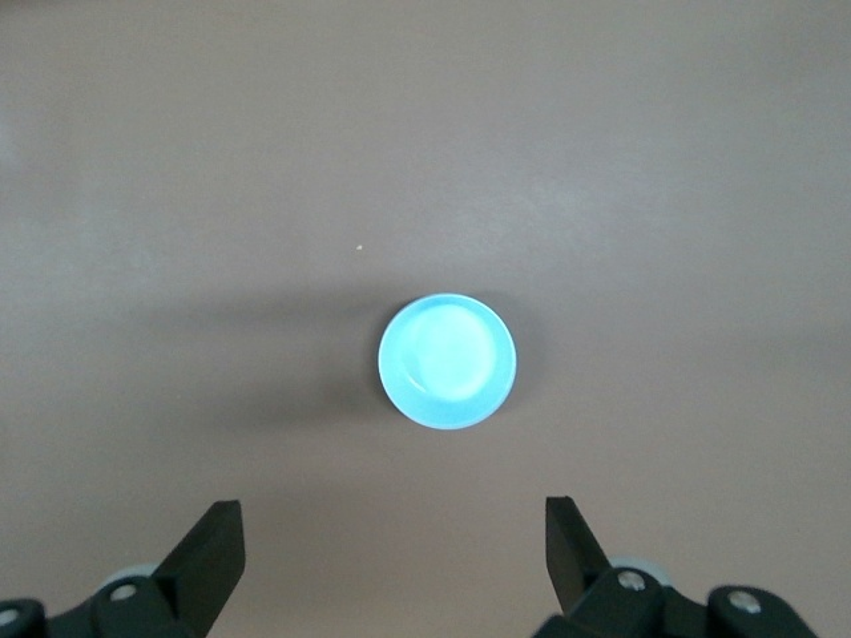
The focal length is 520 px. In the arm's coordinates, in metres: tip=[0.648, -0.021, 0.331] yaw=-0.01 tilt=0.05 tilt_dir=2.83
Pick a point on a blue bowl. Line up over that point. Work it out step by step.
Blue bowl: at (447, 355)
Where the gripper would land: (429, 349)
Gap right in the image ≈ 0.016 m
Gap up in the image ≈ -0.006 m
Image right, in the arm's axes = (cos(yaw), sin(yaw)) = (cos(-0.01), sin(-0.01)) = (1.000, -0.010)
Image up, in the arm's axes = (-sin(yaw), cos(yaw)) = (0.010, 1.000)
Move = gap right * image right + gap up * image up = 0.016 * (1.000, -0.010) + (-0.006) * (0.010, 1.000) = (0.016, -0.006) m
Target = tip + move = (0.648, -0.021) + (0.016, -0.006) = (0.664, -0.027) m
Length of the move = sqrt(0.016^2 + (-0.006)^2) = 0.017 m
Lined up already (within 0.02 m)? 0.017 < 0.02, so yes
